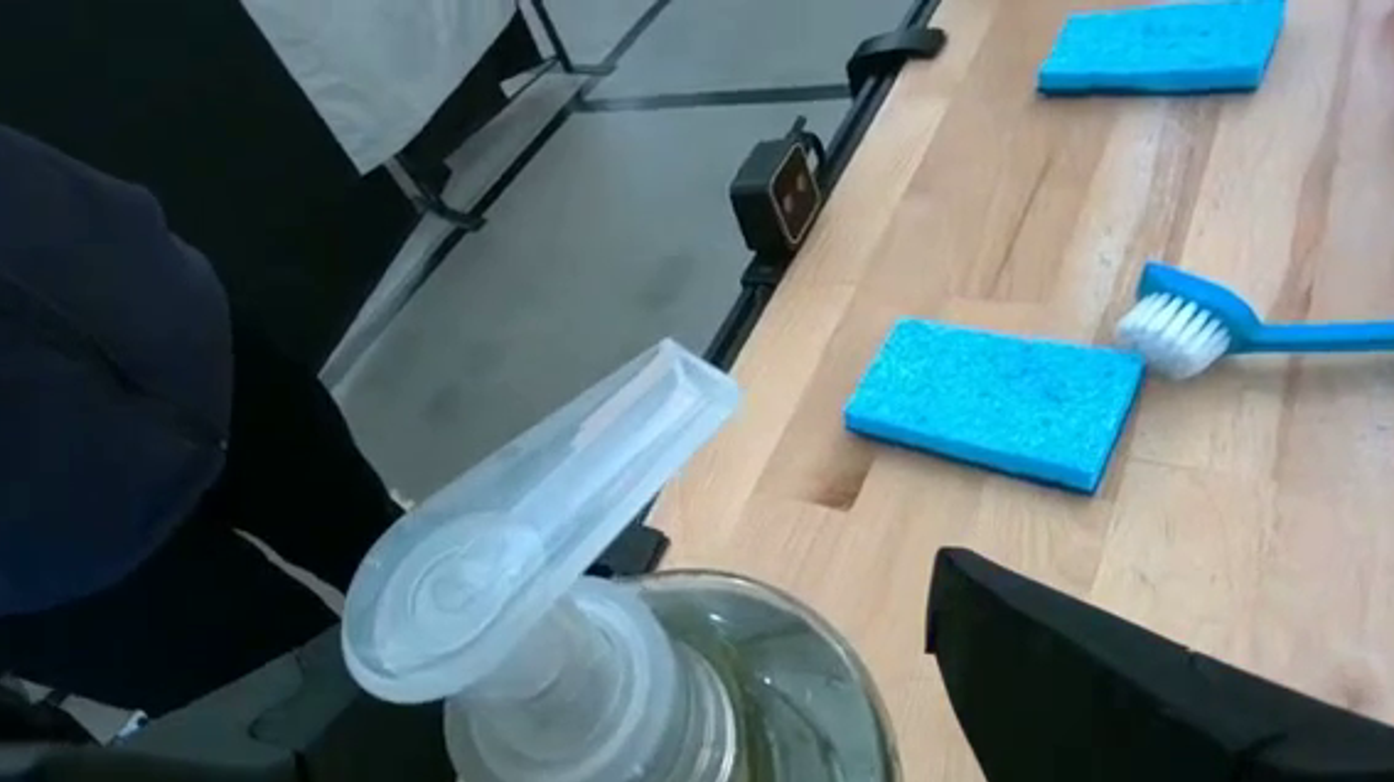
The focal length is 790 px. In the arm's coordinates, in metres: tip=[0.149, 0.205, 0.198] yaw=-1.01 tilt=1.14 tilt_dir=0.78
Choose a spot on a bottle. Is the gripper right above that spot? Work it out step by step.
Bottle: pixel (672, 738)
Where the gripper would land: (710, 595)
Gap right in the picture ~ -0.001 m
Gap up in the picture ~ -0.026 m
Picture right, in the arm's axes = (cos(yaw), sin(yaw)) = (cos(-1.01), sin(-1.01)) = (0.532, -0.847)
Picture up, in the arm's axes = (-sin(yaw), cos(yaw)) = (0.847, 0.532)
Move = gap right * picture right + gap up * picture up = -0.001 * (0.532, -0.847) + (-0.026) * (0.847, 0.532) = (-0.023, -0.013) m
New position = tip + move = (0.149, 0.205) + (-0.023, -0.013) = (0.126, 0.192) m
Length of the move = sqrt((-0.023)**2 + (-0.013)**2) = 0.026 m
Lined up (within 0.02 m)? 0.026 >= 0.02, so no
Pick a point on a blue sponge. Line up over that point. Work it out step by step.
Blue sponge: pixel (1009, 404)
Where the gripper would land: (710, 595)
Gap right in the picture ~ 0.076 m
Gap up in the picture ~ 0.170 m
Picture right, in the arm's axes = (cos(yaw), sin(yaw)) = (cos(-1.01), sin(-1.01)) = (0.532, -0.847)
Picture up, in the arm's axes = (-sin(yaw), cos(yaw)) = (0.847, 0.532)
Move = gap right * picture right + gap up * picture up = 0.076 * (0.532, -0.847) + 0.170 * (0.847, 0.532) = (0.184, 0.026) m
New position = tip + move = (0.149, 0.205) + (0.184, 0.026) = (0.333, 0.231) m
Length of the move = sqrt(0.184**2 + 0.026**2) = 0.186 m
Lined up before moving (within 0.02 m)? 0.186 >= 0.02, so no
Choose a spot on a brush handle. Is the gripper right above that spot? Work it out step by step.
Brush handle: pixel (1294, 335)
Where the gripper would land: (710, 595)
Gap right in the picture ~ 0.175 m
Gap up in the picture ~ 0.166 m
Picture right, in the arm's axes = (cos(yaw), sin(yaw)) = (cos(-1.01), sin(-1.01)) = (0.532, -0.847)
Picture up, in the arm's axes = (-sin(yaw), cos(yaw)) = (0.847, 0.532)
Move = gap right * picture right + gap up * picture up = 0.175 * (0.532, -0.847) + 0.166 * (0.847, 0.532) = (0.234, -0.060) m
New position = tip + move = (0.149, 0.205) + (0.234, -0.060) = (0.383, 0.145) m
Length of the move = sqrt(0.234**2 + (-0.060)**2) = 0.242 m
Lined up (within 0.02 m)? 0.242 >= 0.02, so no
